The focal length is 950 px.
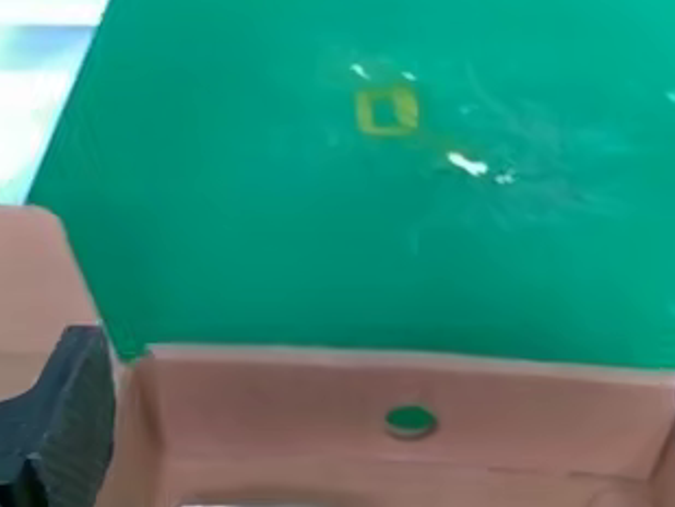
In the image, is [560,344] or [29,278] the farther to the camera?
[560,344]

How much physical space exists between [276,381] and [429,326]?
94mm

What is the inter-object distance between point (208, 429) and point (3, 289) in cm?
8.1

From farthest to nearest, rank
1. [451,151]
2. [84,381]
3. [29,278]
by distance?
[451,151]
[29,278]
[84,381]

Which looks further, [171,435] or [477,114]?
[477,114]

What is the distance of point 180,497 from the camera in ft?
1.023

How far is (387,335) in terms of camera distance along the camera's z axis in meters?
0.373

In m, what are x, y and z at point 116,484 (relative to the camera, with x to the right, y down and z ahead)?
(-0.066, 0.069, 0.279)

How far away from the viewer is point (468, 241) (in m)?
0.414

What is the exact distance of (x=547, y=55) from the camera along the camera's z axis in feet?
1.710

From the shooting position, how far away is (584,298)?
1.289 ft

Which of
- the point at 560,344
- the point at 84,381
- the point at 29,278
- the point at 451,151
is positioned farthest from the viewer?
the point at 451,151

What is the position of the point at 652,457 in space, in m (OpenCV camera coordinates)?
(0.106, 0.069, 0.318)

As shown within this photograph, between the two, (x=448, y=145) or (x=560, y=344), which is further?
(x=448, y=145)

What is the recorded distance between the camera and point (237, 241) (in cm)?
40.8

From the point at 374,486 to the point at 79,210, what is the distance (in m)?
0.188

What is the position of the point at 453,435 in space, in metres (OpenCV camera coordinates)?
(0.039, 0.061, 0.317)

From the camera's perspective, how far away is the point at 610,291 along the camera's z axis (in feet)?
1.300

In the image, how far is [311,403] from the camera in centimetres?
30.9

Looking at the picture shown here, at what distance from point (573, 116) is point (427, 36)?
98 millimetres

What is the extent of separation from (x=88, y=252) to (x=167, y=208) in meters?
0.041

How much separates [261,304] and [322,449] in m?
0.080

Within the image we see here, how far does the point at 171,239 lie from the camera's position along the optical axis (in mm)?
407
